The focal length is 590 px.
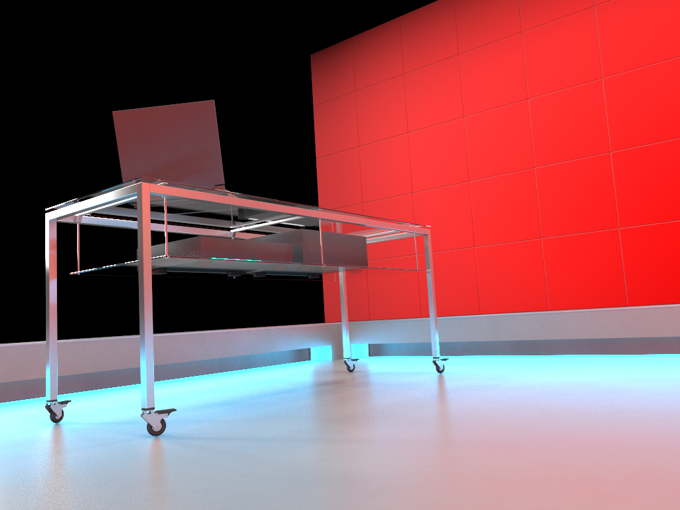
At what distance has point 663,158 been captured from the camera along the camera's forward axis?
363cm

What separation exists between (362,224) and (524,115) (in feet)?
7.76

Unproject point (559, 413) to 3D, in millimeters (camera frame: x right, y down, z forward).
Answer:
(572, 413, 1535)

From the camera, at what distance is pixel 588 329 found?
10.1 ft

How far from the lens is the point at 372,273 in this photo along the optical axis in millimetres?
2677

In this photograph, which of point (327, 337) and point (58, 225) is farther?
point (327, 337)

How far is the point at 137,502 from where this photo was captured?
96 centimetres

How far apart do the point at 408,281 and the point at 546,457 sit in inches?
144

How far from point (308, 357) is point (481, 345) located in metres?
1.20

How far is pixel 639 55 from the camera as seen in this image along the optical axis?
374 cm

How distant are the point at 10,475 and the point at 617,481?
1.14 m

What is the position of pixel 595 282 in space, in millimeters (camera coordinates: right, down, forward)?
(1664, 180, 3839)

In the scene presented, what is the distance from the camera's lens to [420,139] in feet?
15.5

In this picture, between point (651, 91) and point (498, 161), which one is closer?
point (651, 91)

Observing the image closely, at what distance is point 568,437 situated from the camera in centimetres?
125

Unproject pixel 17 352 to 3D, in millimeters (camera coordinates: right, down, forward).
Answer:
(-1340, 407, 2448)

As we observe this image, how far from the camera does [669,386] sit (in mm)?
1892

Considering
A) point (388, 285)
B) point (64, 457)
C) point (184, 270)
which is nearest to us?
point (64, 457)

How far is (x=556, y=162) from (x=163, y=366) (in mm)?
2865

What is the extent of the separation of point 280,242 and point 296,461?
4.28 feet

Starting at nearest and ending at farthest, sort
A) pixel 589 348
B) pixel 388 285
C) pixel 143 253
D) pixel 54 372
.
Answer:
pixel 143 253 → pixel 54 372 → pixel 589 348 → pixel 388 285

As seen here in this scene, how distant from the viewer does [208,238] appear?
194 cm

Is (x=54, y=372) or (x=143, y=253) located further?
(x=54, y=372)
